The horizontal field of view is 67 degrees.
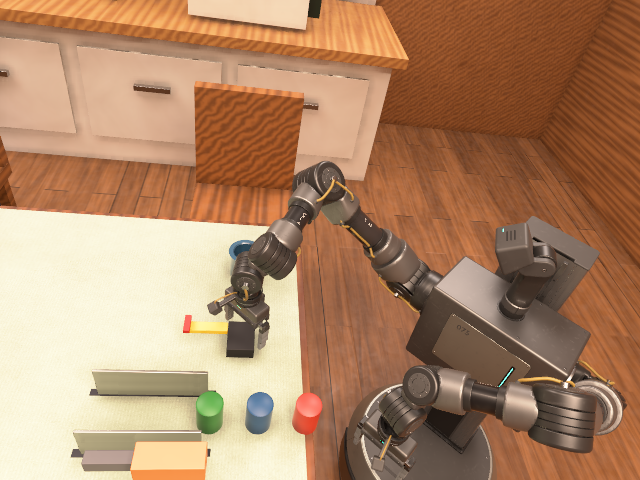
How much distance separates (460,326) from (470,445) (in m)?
0.780

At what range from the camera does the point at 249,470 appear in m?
1.053

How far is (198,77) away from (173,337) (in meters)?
1.911

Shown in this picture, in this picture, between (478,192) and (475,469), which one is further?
(478,192)

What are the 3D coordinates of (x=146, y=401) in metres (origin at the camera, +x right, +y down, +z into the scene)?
(-0.404, 0.376, 1.132)

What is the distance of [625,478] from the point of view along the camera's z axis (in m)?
2.021

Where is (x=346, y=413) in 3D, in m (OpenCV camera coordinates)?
(0.111, 0.729, 2.045)

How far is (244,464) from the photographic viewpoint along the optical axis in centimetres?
106.1

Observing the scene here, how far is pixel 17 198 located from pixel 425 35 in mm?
2882

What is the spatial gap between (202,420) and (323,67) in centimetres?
222.5

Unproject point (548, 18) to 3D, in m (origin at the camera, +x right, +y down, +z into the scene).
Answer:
(1.658, -1.608, 3.532)

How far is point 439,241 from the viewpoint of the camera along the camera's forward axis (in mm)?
2986

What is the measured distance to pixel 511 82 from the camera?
385.1cm

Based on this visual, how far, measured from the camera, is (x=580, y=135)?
371.8 cm

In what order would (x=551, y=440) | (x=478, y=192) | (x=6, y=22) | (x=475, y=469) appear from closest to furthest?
(x=551, y=440) < (x=475, y=469) < (x=6, y=22) < (x=478, y=192)

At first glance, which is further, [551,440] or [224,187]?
[224,187]

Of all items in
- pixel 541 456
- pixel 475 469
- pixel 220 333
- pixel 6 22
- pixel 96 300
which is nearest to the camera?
pixel 220 333

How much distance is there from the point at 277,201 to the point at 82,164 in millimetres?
1525

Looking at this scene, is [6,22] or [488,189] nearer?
[6,22]

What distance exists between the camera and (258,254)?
100.2cm

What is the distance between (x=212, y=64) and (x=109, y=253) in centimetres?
161.3

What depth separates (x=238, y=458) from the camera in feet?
3.506

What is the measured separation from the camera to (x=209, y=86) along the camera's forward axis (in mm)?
1940
